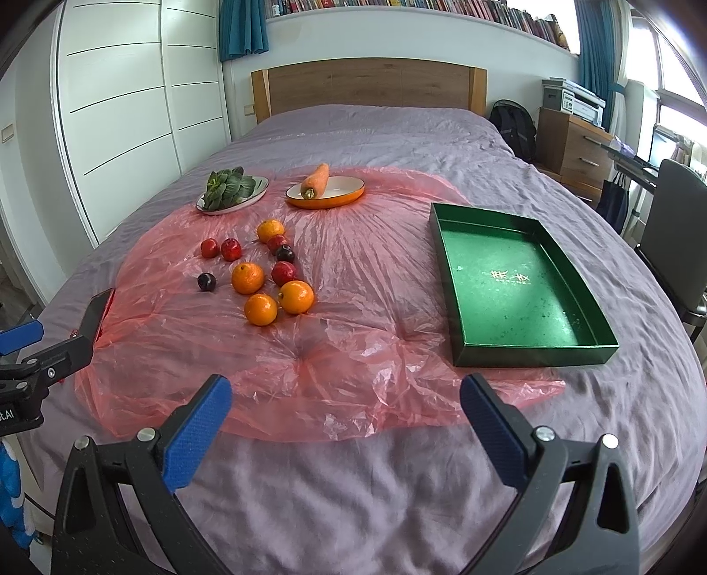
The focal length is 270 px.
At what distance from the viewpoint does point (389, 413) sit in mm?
204

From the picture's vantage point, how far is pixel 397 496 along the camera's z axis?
0.16 metres

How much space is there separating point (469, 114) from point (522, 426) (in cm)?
171.9

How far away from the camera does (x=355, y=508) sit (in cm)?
15.8

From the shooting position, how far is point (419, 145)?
2.984 feet

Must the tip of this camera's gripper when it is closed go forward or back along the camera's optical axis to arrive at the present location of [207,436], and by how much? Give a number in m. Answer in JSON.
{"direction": "back", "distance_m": 0.052}

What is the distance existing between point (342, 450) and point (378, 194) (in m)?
0.49

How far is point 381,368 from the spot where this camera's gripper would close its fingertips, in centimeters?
9.9

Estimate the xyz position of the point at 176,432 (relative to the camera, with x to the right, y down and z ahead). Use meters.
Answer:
(-0.049, 0.040, 0.062)

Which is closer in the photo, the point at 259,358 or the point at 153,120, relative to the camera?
the point at 259,358

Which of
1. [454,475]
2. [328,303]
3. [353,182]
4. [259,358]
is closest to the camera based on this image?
[454,475]

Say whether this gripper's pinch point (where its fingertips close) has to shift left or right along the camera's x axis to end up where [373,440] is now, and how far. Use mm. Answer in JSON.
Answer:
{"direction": "right", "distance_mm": 22}

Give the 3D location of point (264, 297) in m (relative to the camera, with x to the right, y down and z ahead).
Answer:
(-0.093, 0.001, 0.305)

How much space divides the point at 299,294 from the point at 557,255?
1.329 ft

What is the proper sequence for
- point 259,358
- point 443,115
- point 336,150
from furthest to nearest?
point 443,115
point 336,150
point 259,358

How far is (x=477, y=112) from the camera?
1.31 m

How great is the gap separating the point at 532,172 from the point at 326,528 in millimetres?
1048

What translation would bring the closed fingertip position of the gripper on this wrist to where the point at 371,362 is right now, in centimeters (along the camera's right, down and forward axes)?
(2.2, 1.9, 9.7)

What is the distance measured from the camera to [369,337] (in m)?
0.26

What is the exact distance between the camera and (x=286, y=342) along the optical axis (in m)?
0.27

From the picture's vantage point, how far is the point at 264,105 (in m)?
1.49

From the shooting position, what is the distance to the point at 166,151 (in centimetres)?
108.1

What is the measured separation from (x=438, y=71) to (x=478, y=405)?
1.91 m

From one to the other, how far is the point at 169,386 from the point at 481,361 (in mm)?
314

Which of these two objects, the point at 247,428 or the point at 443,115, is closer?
the point at 247,428

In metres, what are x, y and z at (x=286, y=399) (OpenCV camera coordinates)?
(-0.050, 0.087, 0.217)
